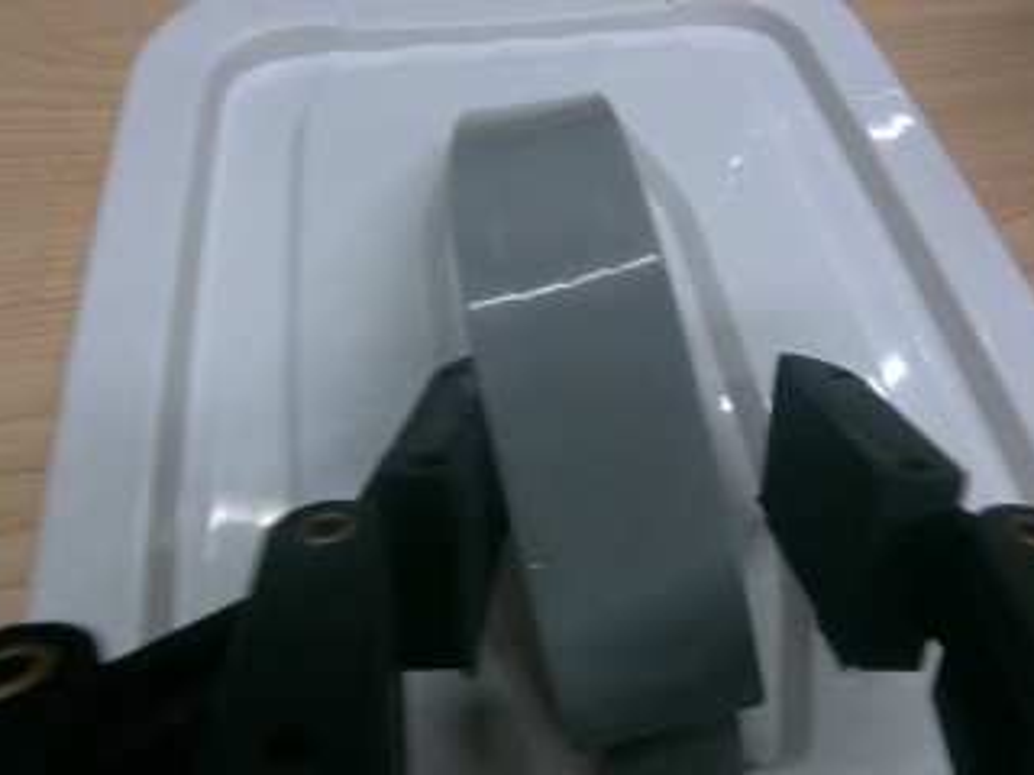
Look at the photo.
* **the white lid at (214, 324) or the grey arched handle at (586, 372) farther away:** white lid
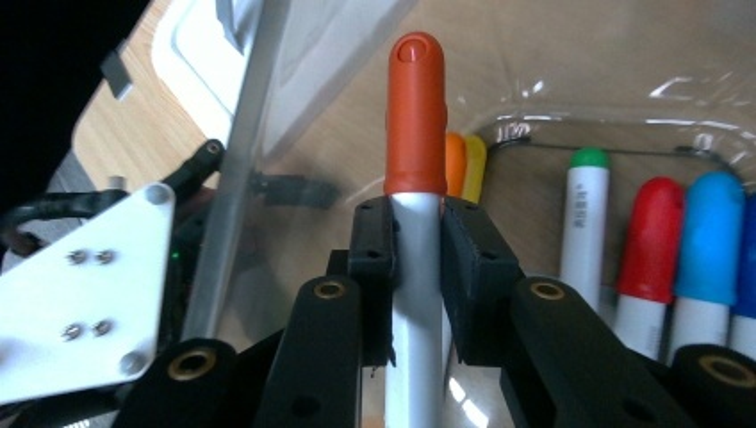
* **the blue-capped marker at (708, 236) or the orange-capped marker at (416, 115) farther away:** blue-capped marker
